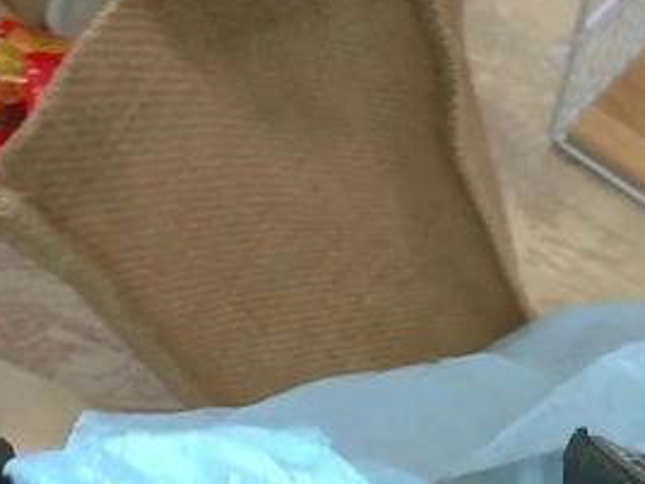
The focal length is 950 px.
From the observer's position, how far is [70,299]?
251 millimetres

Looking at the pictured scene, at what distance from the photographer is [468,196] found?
1.023 ft

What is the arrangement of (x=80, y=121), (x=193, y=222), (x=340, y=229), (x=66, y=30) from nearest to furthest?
1. (x=80, y=121)
2. (x=193, y=222)
3. (x=340, y=229)
4. (x=66, y=30)

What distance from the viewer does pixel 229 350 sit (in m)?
0.303

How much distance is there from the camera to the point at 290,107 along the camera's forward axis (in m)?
0.273

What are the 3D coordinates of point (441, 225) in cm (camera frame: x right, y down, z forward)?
(4.1, -0.5, 33.3)

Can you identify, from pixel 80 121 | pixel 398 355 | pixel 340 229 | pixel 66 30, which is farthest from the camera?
pixel 66 30

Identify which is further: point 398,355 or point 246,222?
point 398,355

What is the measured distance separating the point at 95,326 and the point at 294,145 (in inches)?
3.10

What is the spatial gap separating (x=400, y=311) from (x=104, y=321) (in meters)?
0.136

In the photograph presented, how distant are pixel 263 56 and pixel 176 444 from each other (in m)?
0.137

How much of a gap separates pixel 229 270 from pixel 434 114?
0.253 feet

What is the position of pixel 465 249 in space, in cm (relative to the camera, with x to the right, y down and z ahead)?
(5.1, 0.3, 34.4)

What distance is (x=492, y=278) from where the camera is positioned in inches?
14.26

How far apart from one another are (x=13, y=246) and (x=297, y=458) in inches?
4.32

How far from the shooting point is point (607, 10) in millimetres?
421

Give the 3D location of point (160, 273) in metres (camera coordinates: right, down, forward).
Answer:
(-0.046, 0.009, 0.268)

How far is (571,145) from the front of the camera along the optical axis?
0.480 meters

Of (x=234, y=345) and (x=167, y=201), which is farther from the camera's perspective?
(x=234, y=345)

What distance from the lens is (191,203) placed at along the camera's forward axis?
10.65 inches

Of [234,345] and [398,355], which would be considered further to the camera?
[398,355]

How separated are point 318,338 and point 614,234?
0.193 meters

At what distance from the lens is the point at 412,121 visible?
0.944 ft
